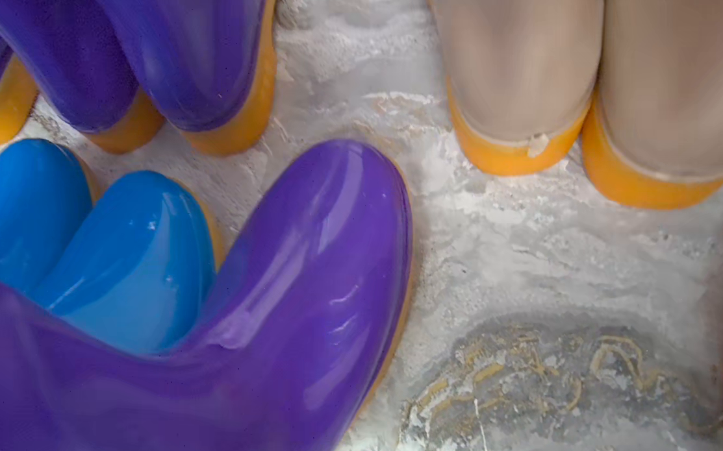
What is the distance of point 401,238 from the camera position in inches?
7.26

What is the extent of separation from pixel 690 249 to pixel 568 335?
2.39 inches

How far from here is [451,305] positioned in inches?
8.08

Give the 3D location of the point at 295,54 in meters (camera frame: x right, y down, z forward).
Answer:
(-0.044, -0.101, 0.296)

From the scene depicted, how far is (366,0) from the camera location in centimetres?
29.7

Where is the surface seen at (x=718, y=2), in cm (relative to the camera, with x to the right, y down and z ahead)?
(9.7, -5.5, 13.2)

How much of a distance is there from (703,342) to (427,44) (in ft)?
0.65

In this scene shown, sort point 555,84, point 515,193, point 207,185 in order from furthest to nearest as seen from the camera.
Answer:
point 207,185 > point 515,193 > point 555,84

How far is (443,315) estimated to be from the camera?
0.20 m

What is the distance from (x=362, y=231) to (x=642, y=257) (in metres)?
0.12

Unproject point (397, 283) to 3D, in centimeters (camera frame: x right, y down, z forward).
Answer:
(1.4, 2.3, 18.1)

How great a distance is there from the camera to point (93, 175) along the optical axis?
0.962 ft

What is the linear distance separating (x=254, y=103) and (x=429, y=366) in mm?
164

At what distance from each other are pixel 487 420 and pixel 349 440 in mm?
62

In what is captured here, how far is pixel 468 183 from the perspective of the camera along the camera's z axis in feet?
0.75

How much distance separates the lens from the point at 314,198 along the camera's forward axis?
177 millimetres

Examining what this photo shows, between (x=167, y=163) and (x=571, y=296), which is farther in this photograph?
(x=167, y=163)

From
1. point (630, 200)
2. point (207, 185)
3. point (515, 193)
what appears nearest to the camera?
point (630, 200)

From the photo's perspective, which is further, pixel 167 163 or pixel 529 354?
pixel 167 163

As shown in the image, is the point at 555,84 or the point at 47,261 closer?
the point at 555,84

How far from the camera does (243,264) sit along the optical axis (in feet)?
0.55

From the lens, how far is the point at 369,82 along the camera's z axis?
0.891 feet

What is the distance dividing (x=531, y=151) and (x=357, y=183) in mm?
76
